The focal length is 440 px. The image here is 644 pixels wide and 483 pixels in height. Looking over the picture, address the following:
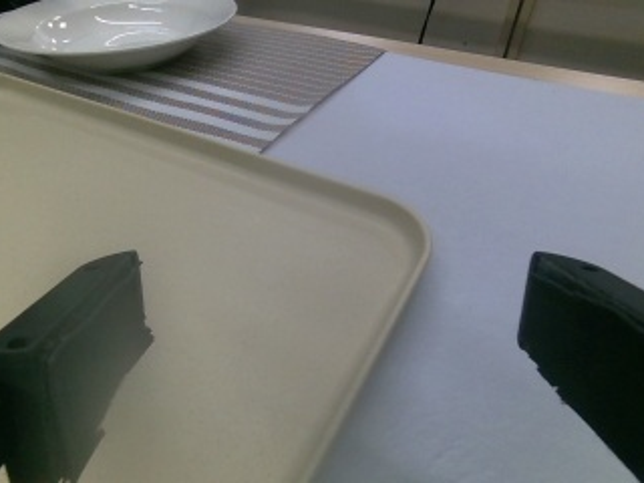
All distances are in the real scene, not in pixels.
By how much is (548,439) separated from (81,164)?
26.4 cm

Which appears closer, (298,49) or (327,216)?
(327,216)

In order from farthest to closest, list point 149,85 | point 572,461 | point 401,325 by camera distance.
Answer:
point 149,85 → point 401,325 → point 572,461

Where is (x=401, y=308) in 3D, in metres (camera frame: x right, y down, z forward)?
(0.030, 0.026, 0.172)

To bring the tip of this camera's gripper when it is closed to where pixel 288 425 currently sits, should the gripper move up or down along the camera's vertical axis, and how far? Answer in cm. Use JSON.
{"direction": "down", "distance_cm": 5.6}

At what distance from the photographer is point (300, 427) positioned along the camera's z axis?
0.15 m

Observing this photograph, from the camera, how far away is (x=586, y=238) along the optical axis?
226 millimetres

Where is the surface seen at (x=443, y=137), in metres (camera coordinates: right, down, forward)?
(0.079, -0.068, 0.291)

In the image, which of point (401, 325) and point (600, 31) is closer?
point (401, 325)

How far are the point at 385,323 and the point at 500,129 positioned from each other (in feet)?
0.63

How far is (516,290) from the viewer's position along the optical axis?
200 millimetres

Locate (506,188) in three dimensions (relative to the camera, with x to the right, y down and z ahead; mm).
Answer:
(103, -30, 254)

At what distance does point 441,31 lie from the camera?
131.3 centimetres

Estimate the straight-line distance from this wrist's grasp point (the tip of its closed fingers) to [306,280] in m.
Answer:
0.08

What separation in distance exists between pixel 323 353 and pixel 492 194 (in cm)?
14.2

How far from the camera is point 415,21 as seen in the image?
1.30 m

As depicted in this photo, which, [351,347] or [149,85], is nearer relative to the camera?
[351,347]

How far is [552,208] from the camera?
0.796 feet

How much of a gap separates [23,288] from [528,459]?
20.6cm

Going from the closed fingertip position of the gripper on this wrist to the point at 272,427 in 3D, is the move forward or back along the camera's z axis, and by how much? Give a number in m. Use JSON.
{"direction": "forward", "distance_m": 0.035}

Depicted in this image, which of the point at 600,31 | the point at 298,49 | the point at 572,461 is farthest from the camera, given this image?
the point at 600,31

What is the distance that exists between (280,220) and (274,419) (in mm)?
100

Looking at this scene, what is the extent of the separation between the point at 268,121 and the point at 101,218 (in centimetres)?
13.0

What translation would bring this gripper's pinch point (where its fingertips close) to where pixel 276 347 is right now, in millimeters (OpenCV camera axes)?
(-19, 35, 57)

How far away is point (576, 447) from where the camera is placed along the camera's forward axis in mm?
151

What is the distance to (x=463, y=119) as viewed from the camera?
1.014 feet

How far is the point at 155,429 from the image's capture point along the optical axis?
0.14 m
